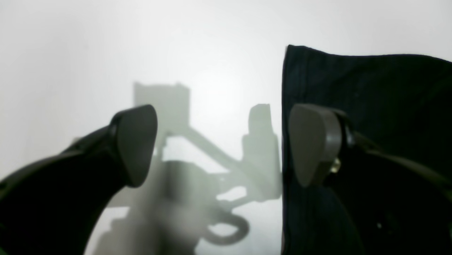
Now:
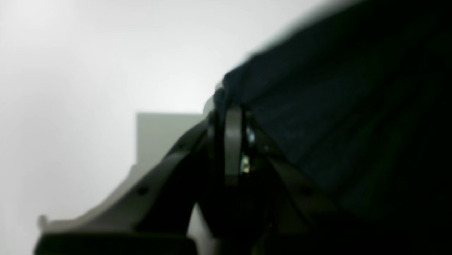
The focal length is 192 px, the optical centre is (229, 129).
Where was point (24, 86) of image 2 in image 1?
[249, 94]
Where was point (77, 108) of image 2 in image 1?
[273, 116]
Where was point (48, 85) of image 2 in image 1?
[262, 97]
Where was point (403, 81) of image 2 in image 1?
out of view
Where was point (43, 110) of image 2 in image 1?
[254, 112]
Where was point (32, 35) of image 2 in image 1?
[265, 63]
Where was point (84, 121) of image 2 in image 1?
[273, 126]
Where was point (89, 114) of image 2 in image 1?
[278, 122]
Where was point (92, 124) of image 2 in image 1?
[277, 129]
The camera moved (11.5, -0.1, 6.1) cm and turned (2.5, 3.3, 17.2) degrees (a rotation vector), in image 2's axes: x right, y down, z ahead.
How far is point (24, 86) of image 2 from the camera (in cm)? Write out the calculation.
Same point in image 1: (249, 94)
Lens distortion: too large to triangulate
Depth ≈ 10.7 cm
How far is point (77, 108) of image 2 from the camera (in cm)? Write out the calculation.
Same point in image 1: (273, 116)
Lens distortion: small
Corrected for the turn = (273, 116) rotated by (-2.5, -3.3, -17.2) degrees = (257, 114)
Parallax in x = 257 - 77 = 180 px
Pixels from centre = 257 - 229 = 28 px
Depth = (focal length · move right - pixels from centre · move ahead) / parallax = (192 · 11.5 - 28 · 6.1) / 180 = (2208 - 170.8) / 180 = 2037.2 / 180 = 11.3 cm
